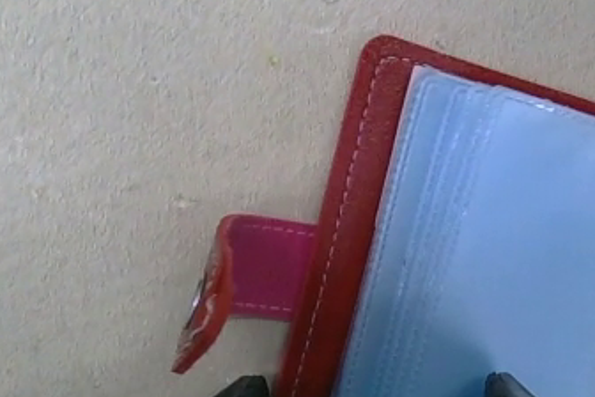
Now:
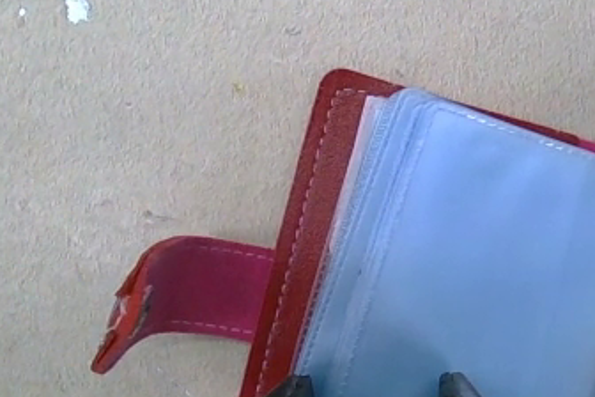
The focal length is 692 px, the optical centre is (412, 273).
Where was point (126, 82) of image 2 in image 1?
[151, 55]
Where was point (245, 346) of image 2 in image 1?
[284, 324]
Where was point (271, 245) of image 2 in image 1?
[314, 221]
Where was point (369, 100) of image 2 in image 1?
[416, 70]
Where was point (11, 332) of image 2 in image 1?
[35, 329]
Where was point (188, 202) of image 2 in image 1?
[223, 185]
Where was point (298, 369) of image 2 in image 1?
[350, 348]
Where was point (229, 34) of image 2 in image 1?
[262, 2]
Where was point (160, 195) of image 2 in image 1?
[192, 178]
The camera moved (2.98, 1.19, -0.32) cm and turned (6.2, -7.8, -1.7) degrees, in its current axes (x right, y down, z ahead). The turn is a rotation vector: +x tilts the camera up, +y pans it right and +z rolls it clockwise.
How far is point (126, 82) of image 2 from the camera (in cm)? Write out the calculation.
In image 1: (151, 55)
Lens distortion: small
Without the rotation = (151, 55) rotated by (-6.2, 7.8, 1.7) degrees = (264, 136)
Disparity in x = 264 - 126 = 138 px
Pixels from centre = 264 - 412 = -148 px
Depth = (focal length * move right - pixels from centre * move ahead) / disparity = (692 * 2.98 - (-148) * (-0.32)) / 138 = (2062.16 - 47.36) / 138 = 2014.8 / 138 = 14.6 cm
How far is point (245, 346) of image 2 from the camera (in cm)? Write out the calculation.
In image 1: (284, 324)
Lens distortion: small
Without the rotation = (284, 324) rotated by (-6.2, 7.8, 1.7) degrees = (376, 396)
Disparity in x = 376 - 245 = 131 px
Pixels from centre = 376 - 412 = -36 px
Depth = (focal length * move right - pixels from centre * move ahead) / disparity = (692 * 2.98 - (-36) * (-0.32)) / 131 = (2062.16 - 11.52) / 131 = 2050.64 / 131 = 15.7 cm
